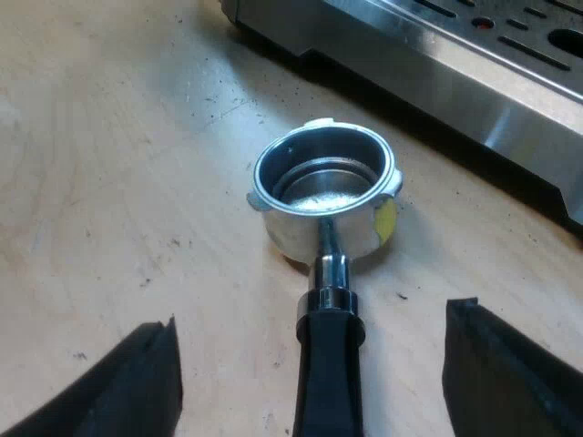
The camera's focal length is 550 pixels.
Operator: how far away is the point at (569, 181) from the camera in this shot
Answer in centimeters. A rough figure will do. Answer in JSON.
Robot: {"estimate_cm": 23}
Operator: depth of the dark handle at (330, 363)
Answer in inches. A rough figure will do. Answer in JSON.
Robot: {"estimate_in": 7}
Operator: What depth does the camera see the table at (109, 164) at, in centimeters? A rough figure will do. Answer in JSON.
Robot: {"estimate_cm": 29}
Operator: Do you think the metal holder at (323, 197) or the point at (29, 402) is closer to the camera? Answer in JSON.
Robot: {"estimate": "point at (29, 402)"}
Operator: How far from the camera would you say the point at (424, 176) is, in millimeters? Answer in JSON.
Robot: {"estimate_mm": 281}
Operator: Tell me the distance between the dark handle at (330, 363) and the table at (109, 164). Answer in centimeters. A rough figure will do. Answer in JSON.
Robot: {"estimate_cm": 17}
